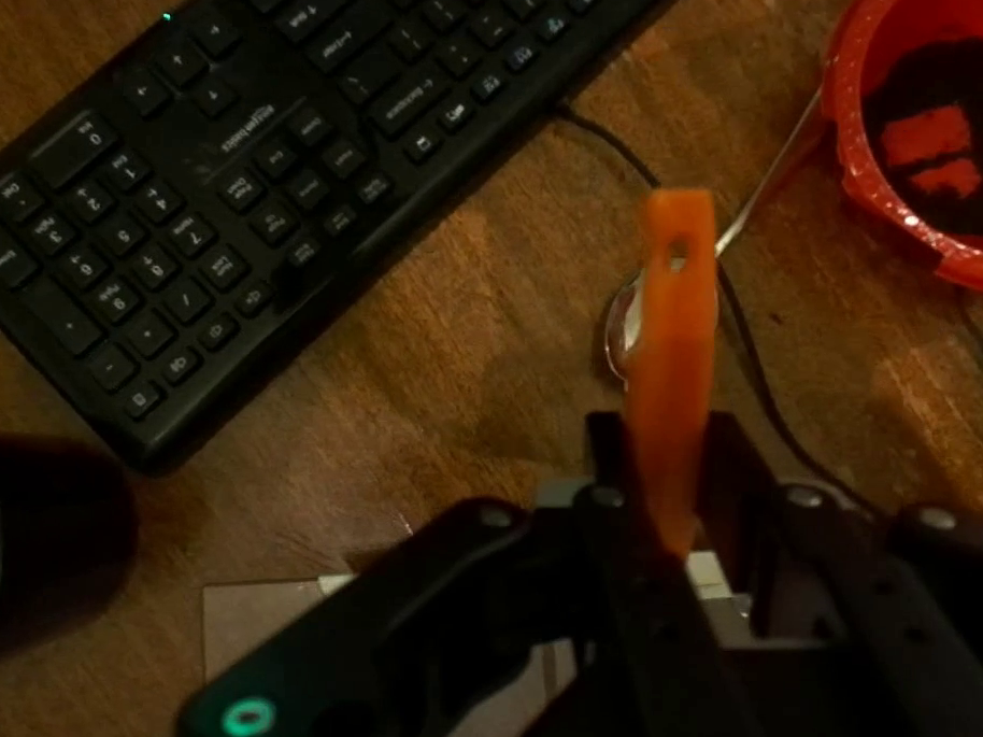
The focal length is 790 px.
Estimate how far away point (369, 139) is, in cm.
32.3
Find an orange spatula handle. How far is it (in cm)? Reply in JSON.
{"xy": [677, 314], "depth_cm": 14.7}
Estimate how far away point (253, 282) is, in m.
0.31
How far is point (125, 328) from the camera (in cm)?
30.7
